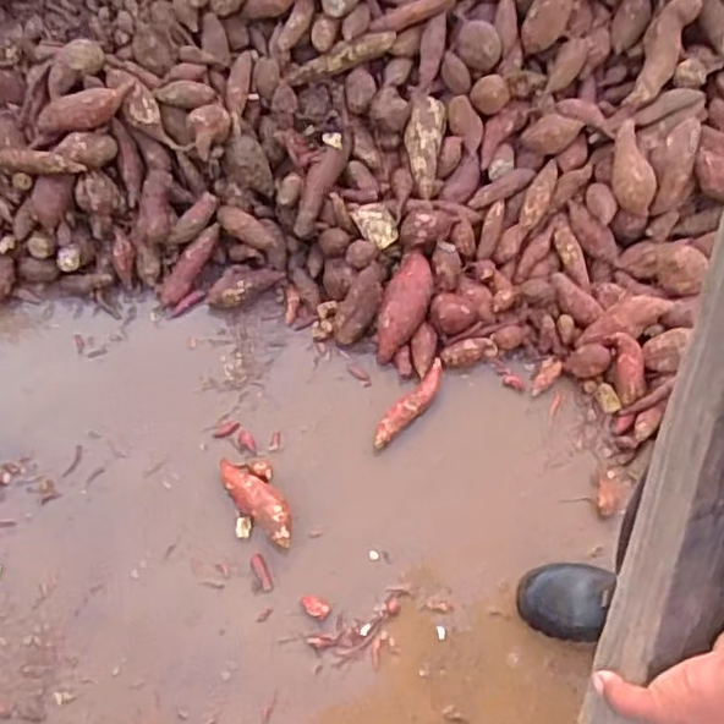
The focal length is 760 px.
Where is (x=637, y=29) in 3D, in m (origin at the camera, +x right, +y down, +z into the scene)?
(0.551, -0.664, 1.509)

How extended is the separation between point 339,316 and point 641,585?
3.123 feet

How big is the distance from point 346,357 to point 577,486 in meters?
0.485

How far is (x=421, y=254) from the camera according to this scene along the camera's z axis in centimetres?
145.6

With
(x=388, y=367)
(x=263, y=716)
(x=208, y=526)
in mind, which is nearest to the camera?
(x=263, y=716)

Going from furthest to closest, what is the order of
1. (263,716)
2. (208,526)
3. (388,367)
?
(388,367)
(208,526)
(263,716)

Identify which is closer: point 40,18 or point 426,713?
point 426,713

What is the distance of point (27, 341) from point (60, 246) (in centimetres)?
19.2

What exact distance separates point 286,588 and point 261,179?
77.9cm

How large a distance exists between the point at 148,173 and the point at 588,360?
913mm

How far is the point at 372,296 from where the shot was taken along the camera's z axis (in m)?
1.425

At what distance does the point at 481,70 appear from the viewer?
154.5 centimetres

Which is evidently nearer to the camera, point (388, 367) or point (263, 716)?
point (263, 716)

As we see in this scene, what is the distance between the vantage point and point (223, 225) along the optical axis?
1.502 meters

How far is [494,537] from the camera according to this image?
1.298m

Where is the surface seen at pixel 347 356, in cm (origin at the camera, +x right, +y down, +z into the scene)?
(-2.7, -1.1, 144.7)

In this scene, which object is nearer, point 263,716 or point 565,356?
point 263,716

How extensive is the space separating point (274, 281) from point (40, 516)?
1.967 ft

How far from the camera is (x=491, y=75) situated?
151.7 centimetres

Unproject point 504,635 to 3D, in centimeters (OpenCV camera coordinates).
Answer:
(22.9, 44.0, 121.5)

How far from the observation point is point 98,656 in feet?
3.789

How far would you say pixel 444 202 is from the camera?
1.516 m

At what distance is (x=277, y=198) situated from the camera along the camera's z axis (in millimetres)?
1494
